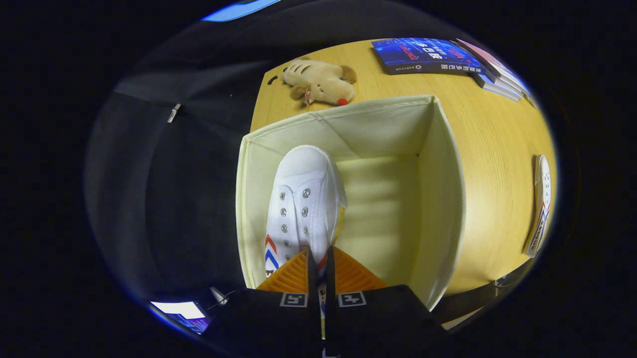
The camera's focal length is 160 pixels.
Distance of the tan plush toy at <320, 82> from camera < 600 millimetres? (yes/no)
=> yes
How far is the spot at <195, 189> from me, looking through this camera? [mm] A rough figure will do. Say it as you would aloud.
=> six hundred thirty-seven millimetres
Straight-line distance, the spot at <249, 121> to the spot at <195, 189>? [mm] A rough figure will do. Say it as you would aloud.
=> five hundred fifty millimetres
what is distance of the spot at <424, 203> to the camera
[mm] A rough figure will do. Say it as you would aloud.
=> two hundred nine millimetres
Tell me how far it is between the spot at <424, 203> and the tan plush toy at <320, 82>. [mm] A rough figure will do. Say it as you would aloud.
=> three hundred eighteen millimetres
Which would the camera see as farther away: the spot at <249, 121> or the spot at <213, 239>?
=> the spot at <249, 121>
